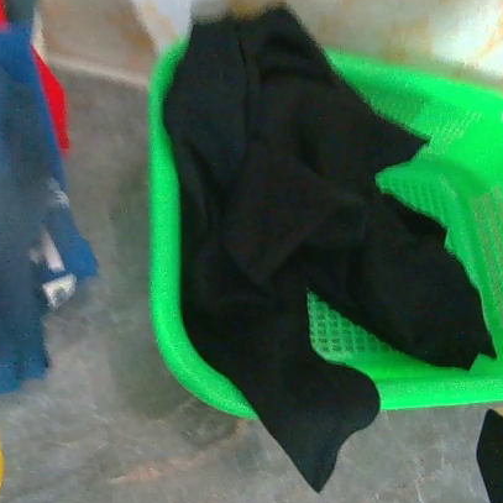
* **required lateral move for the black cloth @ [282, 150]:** right
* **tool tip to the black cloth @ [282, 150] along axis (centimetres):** 23.9
